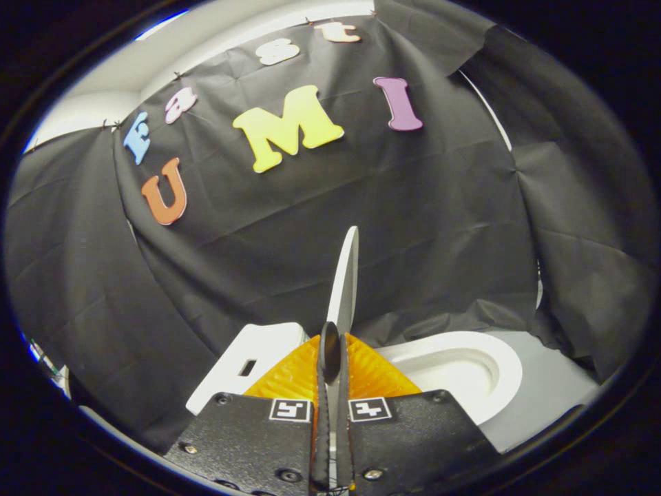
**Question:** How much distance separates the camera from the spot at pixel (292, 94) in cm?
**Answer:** Approximately 69.5 cm

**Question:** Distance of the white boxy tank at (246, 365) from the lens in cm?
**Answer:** Approximately 40.0 cm

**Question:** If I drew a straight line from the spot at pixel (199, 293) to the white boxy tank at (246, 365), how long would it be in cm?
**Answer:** Approximately 88.1 cm

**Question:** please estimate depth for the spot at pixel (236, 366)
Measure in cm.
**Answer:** Approximately 39.4 cm

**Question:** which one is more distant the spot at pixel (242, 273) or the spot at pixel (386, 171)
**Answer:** The spot at pixel (242, 273)

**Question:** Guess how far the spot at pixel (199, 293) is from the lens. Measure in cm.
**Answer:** Approximately 108.0 cm

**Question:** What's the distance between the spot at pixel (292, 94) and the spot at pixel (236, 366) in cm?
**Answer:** Approximately 108.5 cm

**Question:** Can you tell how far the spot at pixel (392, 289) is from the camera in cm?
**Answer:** Approximately 103.4 cm

